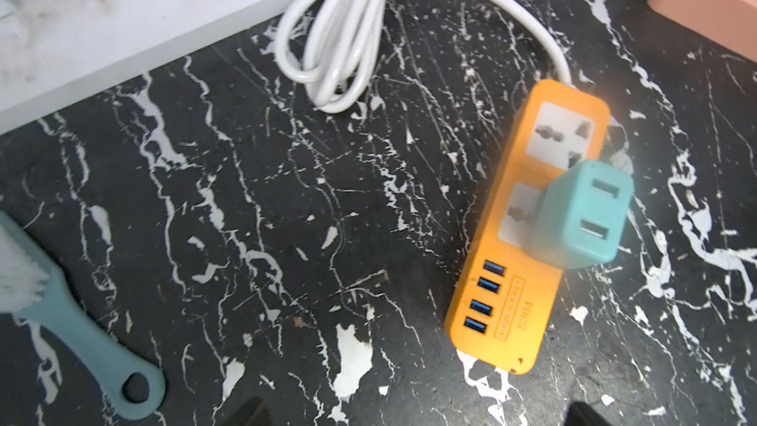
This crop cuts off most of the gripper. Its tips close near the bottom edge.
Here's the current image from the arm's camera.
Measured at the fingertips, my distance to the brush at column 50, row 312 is 0.247m.
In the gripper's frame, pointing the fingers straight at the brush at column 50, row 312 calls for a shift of 0.224m to the left and 0.042m down.
